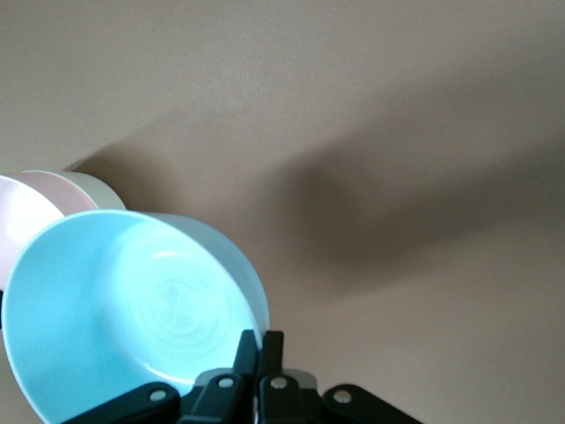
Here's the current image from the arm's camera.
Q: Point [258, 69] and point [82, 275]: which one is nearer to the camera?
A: I'd say point [82, 275].
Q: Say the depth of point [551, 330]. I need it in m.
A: Looks like 0.29 meters.
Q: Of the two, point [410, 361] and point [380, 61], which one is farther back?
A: Point [410, 361], I'd say.
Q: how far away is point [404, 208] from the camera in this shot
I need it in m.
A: 0.29 meters from the camera.
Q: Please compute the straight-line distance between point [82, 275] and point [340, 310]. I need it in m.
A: ~0.21 meters
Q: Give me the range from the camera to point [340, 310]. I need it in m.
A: That's 0.33 meters.
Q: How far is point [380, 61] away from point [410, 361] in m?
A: 0.24 meters
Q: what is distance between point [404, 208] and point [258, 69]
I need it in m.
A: Estimated: 0.15 meters.
